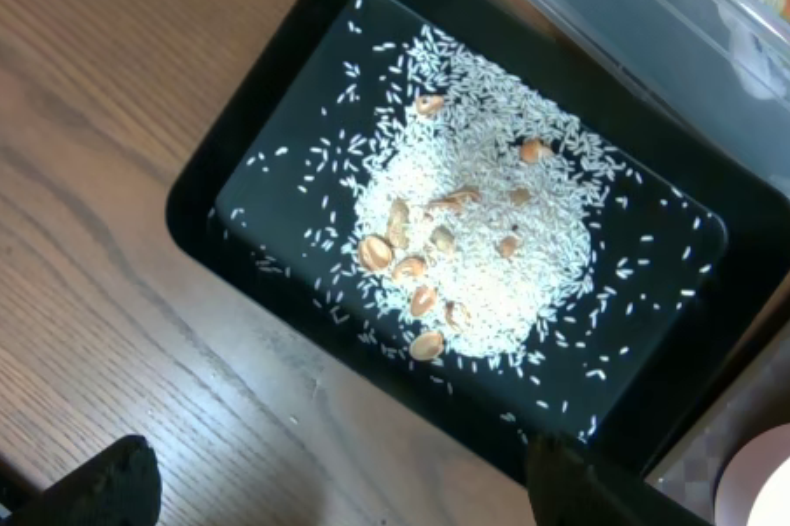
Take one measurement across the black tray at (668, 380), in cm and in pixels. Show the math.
Actual size ≈ 20.1 cm
Edge pixels: (381, 385), (597, 65)
Size in the image = √((597 - 381)² + (385 - 65)²) = 386 px
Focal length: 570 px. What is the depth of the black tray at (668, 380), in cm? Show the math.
Distance from the camera = focal length · actual size / size in the image = 570 · 20.1 / 386 = 29.7 cm
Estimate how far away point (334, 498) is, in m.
0.326
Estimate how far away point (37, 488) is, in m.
0.336
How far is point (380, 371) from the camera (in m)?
0.312
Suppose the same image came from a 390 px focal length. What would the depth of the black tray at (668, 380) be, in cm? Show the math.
Distance from the camera = focal length · actual size / size in the image = 390 · 20.1 / 386 = 20.3 cm
